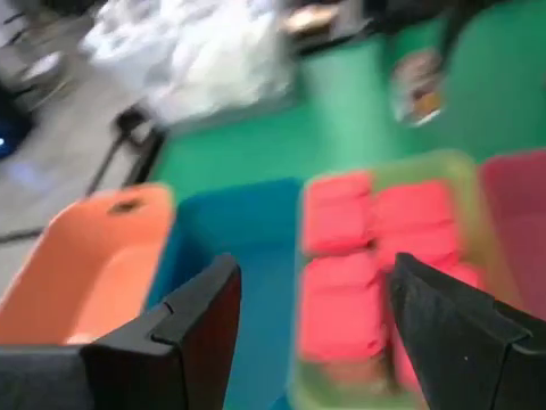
Please say if the green tray located at (447,164) is on the left or right of the tool.
Right.
Along the approach direction, how far must the gripper still advance to reach the green tray located at (447,164) (cm)?
Roughly 18.3 cm.
